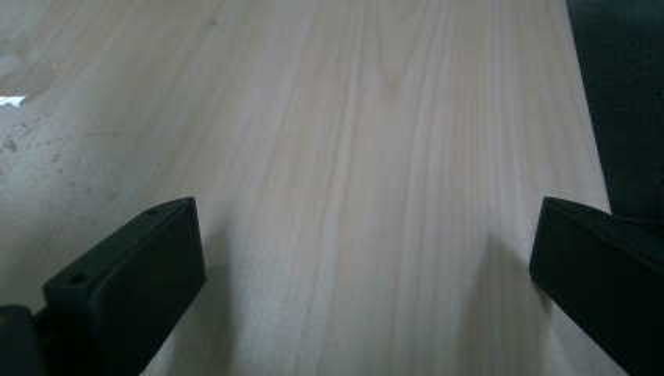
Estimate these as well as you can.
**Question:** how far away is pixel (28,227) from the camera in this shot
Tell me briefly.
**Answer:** Looking through the camera, pixel (28,227) is about 10.4 centimeters away.

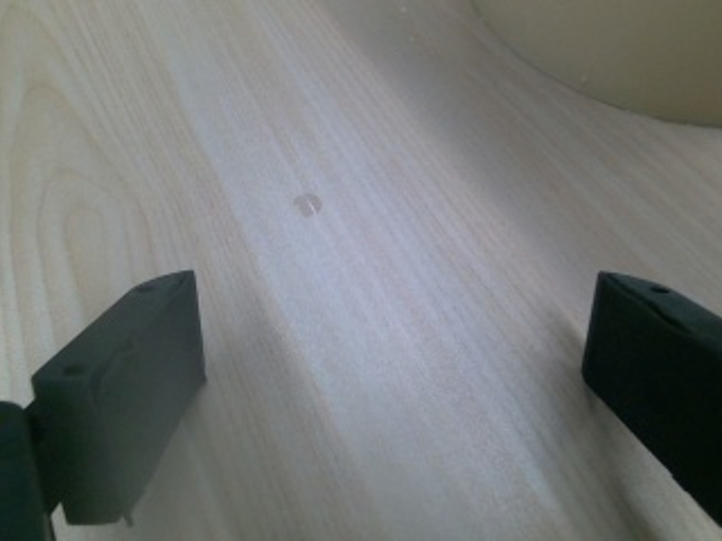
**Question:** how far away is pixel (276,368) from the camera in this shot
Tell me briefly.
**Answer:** Looking through the camera, pixel (276,368) is about 10.3 centimeters away.

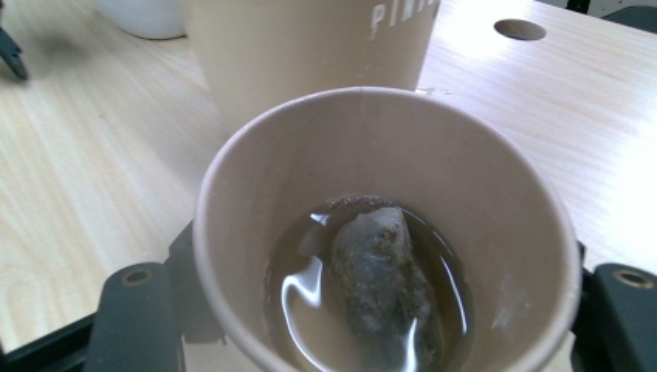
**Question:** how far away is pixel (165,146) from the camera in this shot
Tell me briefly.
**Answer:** Looking through the camera, pixel (165,146) is about 23.1 centimeters away.

